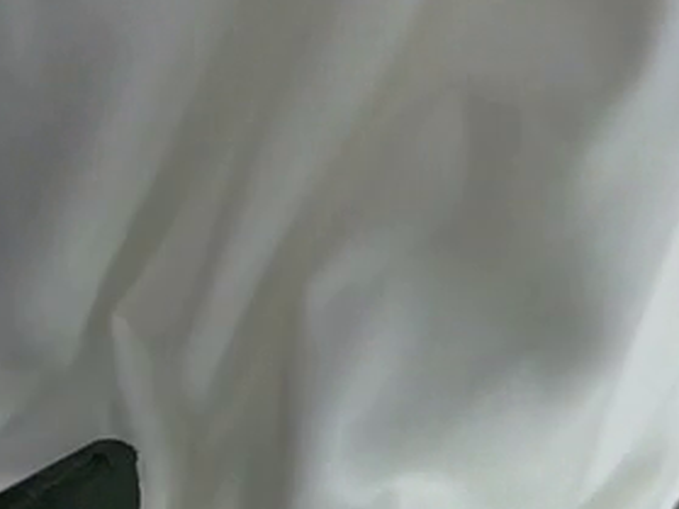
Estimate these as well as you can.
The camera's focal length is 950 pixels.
(1) Determine the distance from the white cloth @ (390, 191) to the point at (242, 364). Answer in millimeters.
Solution: About 43 millimetres
(2) What's the camera's distance to the point at (631, 249)? Answer in millimeters.
Solution: About 187 millimetres
(3) How far away from the viewer does the white cloth @ (390, 191) sit? Answer in millimeters.
Solution: About 181 millimetres
(4) What's the camera's distance to the point at (553, 110)? Answer in millimeters.
Solution: About 179 millimetres
(5) Let me know the depth of the point at (132, 405). Answer in millimeters.
Solution: About 177 millimetres
(6) Quick one: depth of the point at (242, 364)? Answer in millimeters.
Solution: About 181 millimetres
(7) Looking at this photo, what's the depth of the point at (558, 137)? Answer in millimeters.
Solution: About 180 millimetres
